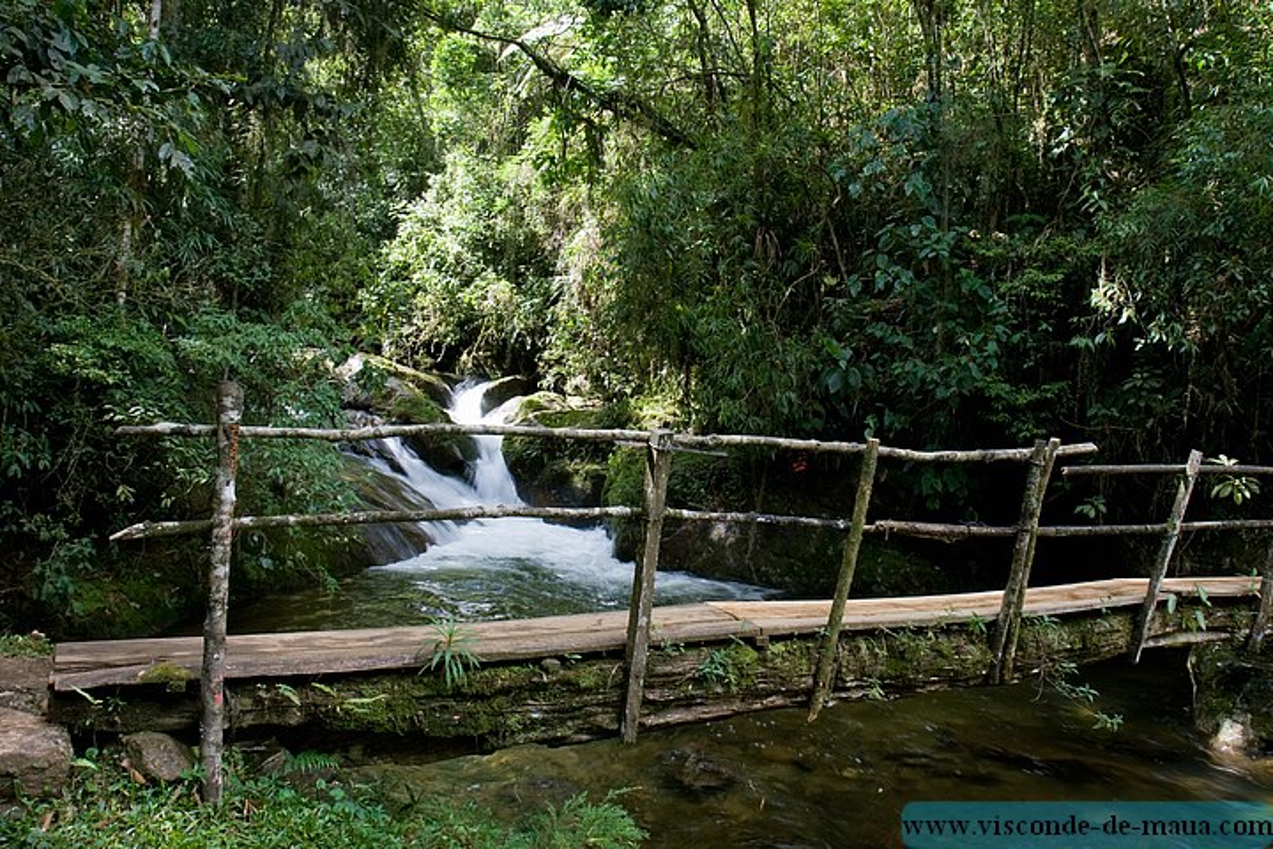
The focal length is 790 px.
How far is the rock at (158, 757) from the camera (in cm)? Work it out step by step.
Opposite edges: (125, 757), (194, 757)
True size ≈ 25.2 cm
Size in pixels = 194 − 125 = 69 px
Distance = focal length × true size ÷ size in pixels = 790 × 25.2 ÷ 69 = 288.5 cm
